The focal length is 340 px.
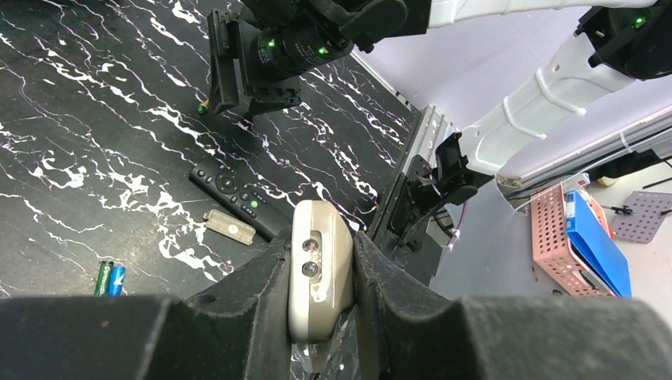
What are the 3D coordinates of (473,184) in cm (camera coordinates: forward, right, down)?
(49.6, 20.8, -1.3)

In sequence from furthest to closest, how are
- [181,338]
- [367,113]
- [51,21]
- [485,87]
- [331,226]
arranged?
[485,87], [367,113], [51,21], [331,226], [181,338]

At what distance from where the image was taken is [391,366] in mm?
64

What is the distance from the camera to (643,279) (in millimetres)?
2191

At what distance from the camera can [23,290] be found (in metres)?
0.28

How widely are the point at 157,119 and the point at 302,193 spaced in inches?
8.00

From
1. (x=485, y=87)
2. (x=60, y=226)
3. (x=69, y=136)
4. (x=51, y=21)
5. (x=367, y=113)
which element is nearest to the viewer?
(x=60, y=226)

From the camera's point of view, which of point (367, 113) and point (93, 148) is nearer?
point (93, 148)

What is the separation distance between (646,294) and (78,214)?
115.75 inches

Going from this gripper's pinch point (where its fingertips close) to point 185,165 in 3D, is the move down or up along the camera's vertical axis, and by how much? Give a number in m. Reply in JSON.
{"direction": "up", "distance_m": 0.051}

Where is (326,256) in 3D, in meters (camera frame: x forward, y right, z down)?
(0.111, -0.001, 0.020)

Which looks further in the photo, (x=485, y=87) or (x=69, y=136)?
(x=485, y=87)

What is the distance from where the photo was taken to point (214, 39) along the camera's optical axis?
369 millimetres

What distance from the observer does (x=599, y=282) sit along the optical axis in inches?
28.16

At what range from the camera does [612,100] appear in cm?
64.3

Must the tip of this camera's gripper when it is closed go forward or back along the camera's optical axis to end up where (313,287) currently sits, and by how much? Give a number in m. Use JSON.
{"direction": "back", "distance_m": 0.043}

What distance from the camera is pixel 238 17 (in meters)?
0.36

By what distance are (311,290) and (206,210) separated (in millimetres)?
319

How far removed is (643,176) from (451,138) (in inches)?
121.42

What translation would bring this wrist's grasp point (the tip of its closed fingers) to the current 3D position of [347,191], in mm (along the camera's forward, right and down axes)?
(382, 30, -21)

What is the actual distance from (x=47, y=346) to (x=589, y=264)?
898 mm

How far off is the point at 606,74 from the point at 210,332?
0.43 m

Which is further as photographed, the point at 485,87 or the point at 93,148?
the point at 485,87

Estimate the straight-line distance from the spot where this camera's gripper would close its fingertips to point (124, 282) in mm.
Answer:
264

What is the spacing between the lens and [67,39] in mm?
389

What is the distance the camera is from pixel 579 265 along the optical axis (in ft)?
2.32

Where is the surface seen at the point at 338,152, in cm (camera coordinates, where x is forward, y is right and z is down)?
(55.9, 1.5, -6.7)
